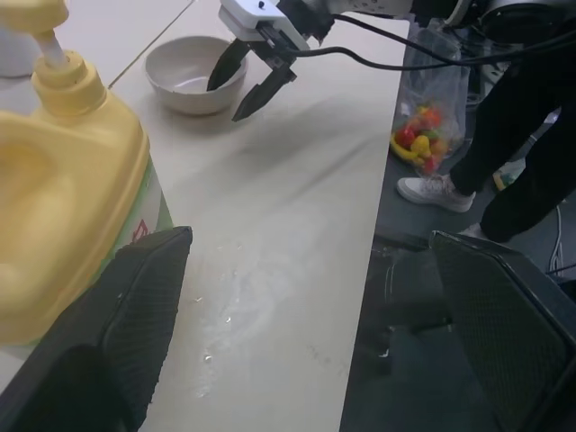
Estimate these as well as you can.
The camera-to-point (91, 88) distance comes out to 181 mm.
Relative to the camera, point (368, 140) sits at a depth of 433 mm.
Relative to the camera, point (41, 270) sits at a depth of 149 mm.
